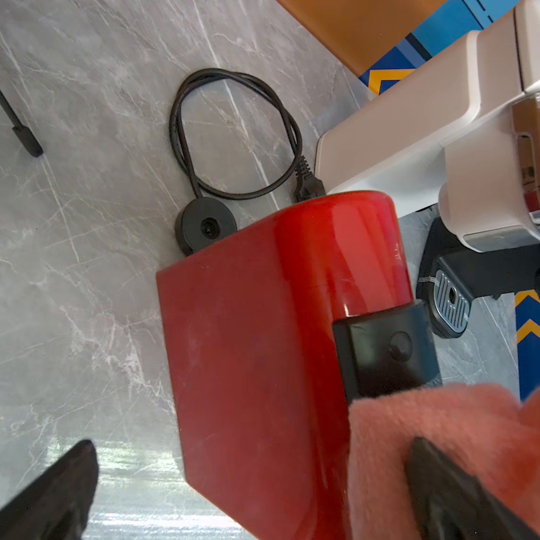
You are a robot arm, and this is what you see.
Question: Verify: TCP axis passes within 20 millimetres of the red machine at (252, 350).
1. Yes
2. No
Answer: 2

Question: how far do the fingers have to go forward to get to the red machine at (252, 350)
1. 84 millimetres
2. 12 millimetres
3. 22 millimetres
4. 43 millimetres
Answer: 1

